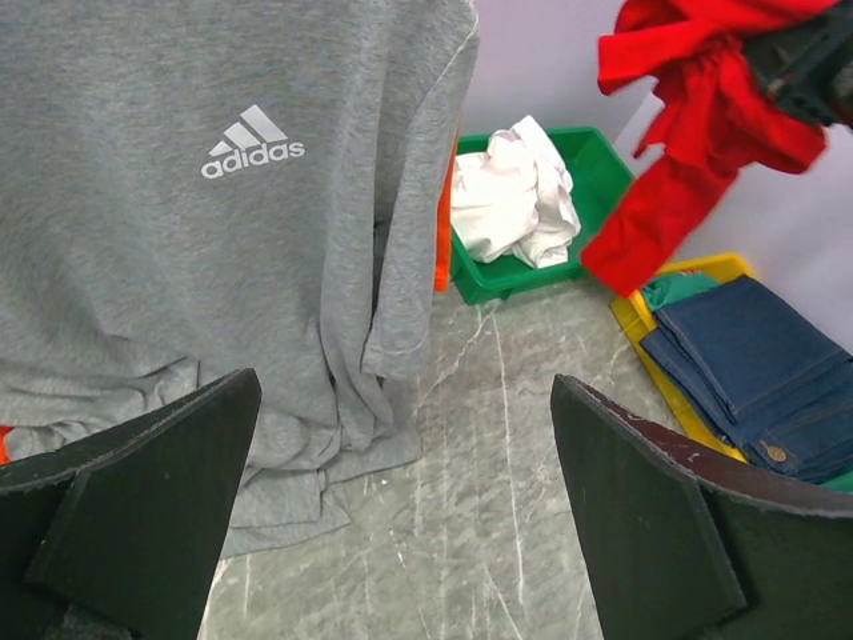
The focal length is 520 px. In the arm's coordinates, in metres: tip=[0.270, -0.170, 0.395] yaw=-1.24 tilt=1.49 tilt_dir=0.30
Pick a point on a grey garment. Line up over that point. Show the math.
Grey garment: at (173, 259)
Spot straight below the gripper: (283, 579)
Gap right in the image ≈ -0.106 m
Gap up in the image ≈ 0.129 m
Image right, in the arm's axes = (cos(yaw), sin(yaw)) = (cos(-1.24), sin(-1.24)) = (0.325, -0.946)
Image up, in the arm's axes = (-sin(yaw), cos(yaw)) = (0.946, 0.325)
Move = gap right × image right + gap up × image up = -0.106 × (0.325, -0.946) + 0.129 × (0.946, 0.325) = (0.088, 0.142) m
New position = tip + move = (0.270, -0.170) + (0.088, 0.142) = (0.358, -0.028) m
Distance to move = √(0.088² + 0.142²) = 0.167 m
Lined up before moving (within 0.02 m)? 0.167 ≥ 0.02, so no
